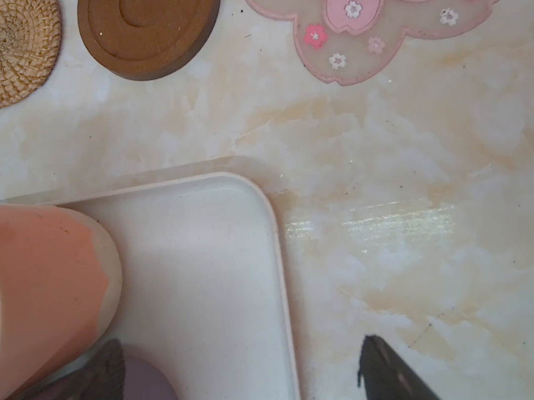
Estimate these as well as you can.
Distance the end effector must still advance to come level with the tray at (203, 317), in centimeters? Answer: Around 8.1 centimeters forward.
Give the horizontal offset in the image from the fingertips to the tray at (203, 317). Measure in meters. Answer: 0.023 meters left, approximately.
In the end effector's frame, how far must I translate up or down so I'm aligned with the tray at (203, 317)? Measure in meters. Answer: It's 0.075 meters down in the gripper's frame.
